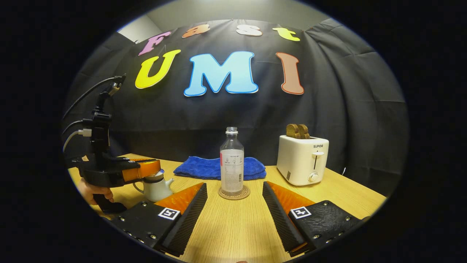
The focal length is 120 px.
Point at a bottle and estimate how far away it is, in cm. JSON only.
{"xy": [232, 150], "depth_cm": 25.8}
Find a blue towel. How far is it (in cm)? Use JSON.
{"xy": [200, 168], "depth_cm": 41.3}
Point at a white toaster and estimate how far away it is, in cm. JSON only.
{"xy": [302, 155], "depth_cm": 27.4}
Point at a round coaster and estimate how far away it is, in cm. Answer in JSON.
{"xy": [242, 195], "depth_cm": 27.2}
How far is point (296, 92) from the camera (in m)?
0.496
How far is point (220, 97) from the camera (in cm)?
49.4
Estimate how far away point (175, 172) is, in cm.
37.2
